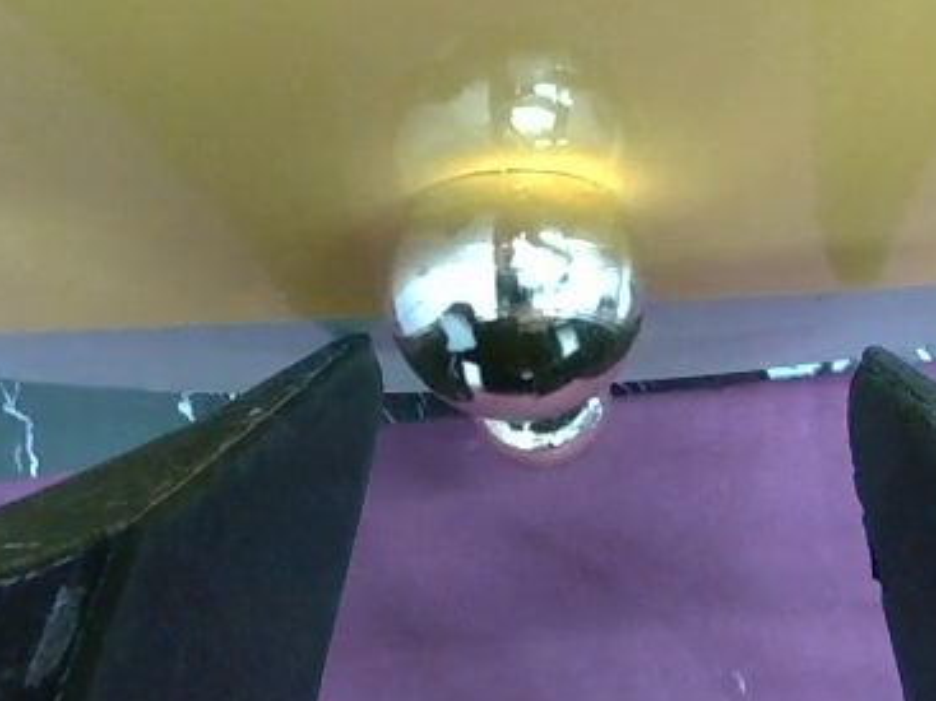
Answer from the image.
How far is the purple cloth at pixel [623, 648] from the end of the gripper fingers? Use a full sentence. The purple cloth at pixel [623, 648] sits 0.082 metres from the gripper's fingertips.
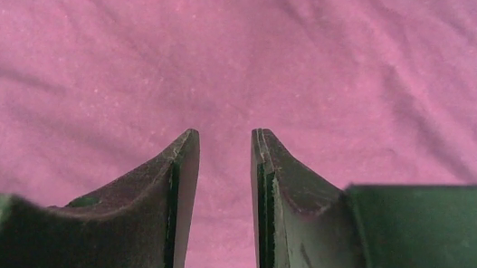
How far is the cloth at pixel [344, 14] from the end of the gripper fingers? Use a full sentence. The cloth at pixel [344, 14] sits 0.107 metres from the gripper's fingertips.
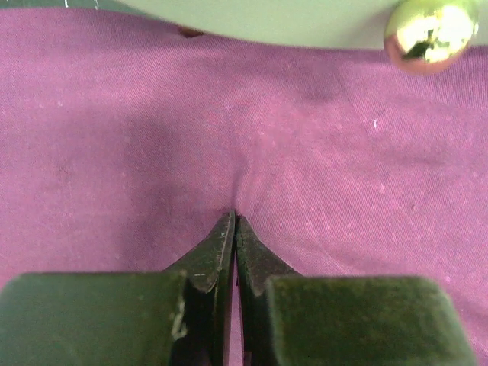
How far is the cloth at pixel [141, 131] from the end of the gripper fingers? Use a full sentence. The cloth at pixel [141, 131] sits 0.064 metres from the gripper's fingertips.
